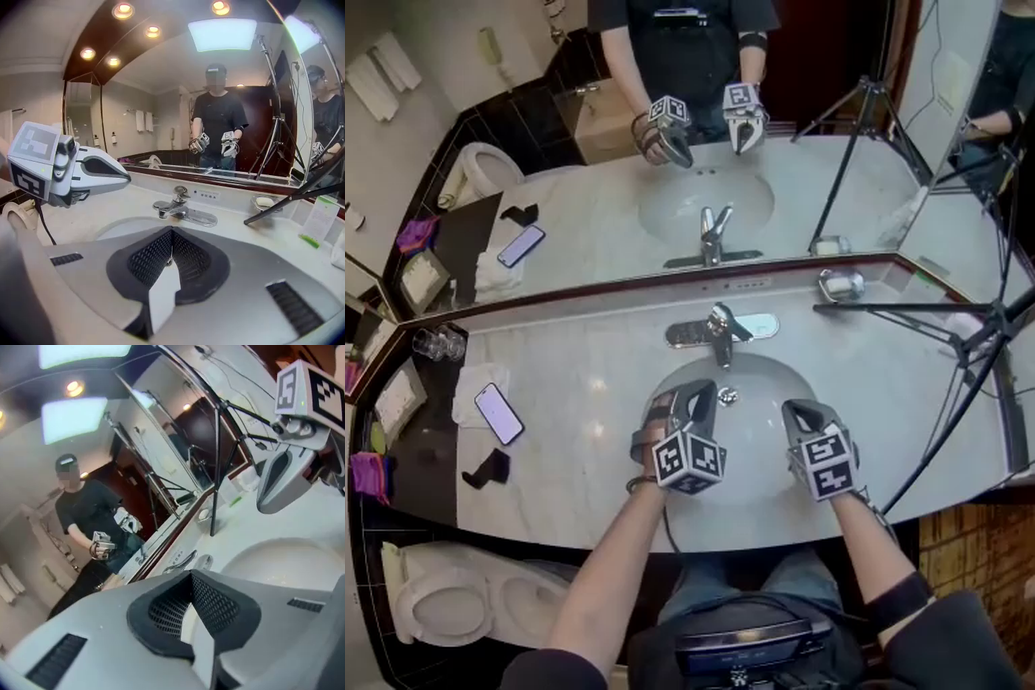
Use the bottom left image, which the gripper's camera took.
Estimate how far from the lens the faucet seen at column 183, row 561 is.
The faucet seen at column 183, row 561 sits about 16.2 in away.
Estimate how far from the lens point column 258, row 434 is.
Point column 258, row 434 sits about 16.6 in away.
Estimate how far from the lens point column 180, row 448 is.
Point column 180, row 448 sits about 31.0 in away.
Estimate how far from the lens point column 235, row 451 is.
Point column 235, row 451 sits about 12.8 in away.
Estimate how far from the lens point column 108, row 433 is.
Point column 108, row 433 sits about 45.8 in away.
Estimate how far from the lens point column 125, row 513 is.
Point column 125, row 513 sits about 28.7 in away.
